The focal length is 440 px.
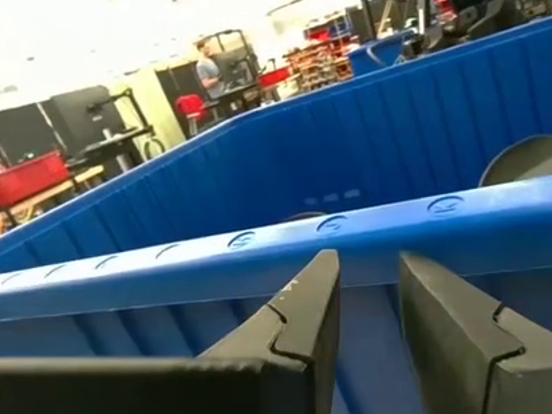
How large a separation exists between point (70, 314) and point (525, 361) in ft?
0.663

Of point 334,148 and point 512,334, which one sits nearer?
point 512,334

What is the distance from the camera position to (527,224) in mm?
101

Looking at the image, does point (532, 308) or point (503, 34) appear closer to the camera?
point (532, 308)

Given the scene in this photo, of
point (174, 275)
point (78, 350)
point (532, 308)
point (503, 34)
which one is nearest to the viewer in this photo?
point (532, 308)

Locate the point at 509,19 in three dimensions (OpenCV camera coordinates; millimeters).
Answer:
(302, -244, 519)

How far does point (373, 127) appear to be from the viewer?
1.724 feet

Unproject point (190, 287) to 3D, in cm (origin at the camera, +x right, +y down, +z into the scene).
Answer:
(-2.9, 2.8, 16.0)

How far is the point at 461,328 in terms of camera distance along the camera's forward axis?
64mm

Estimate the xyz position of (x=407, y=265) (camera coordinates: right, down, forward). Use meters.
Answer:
(0.029, 0.013, 0.092)

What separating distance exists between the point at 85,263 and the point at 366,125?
1.323ft

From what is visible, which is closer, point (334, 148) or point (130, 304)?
point (130, 304)

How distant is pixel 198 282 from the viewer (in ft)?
0.515

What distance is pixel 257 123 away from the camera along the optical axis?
602 mm

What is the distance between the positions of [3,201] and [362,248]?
11.113 ft

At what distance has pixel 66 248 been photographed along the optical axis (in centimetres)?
37.8

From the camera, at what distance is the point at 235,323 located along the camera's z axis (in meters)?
0.170

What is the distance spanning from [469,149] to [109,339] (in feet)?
1.362

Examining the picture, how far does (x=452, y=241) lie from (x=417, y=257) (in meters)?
0.022

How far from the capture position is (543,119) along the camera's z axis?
16.57 inches

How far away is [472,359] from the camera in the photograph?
0.060 m

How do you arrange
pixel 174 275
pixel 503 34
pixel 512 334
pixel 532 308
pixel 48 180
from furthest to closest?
1. pixel 48 180
2. pixel 503 34
3. pixel 174 275
4. pixel 532 308
5. pixel 512 334

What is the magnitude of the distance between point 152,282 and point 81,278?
3.7 centimetres
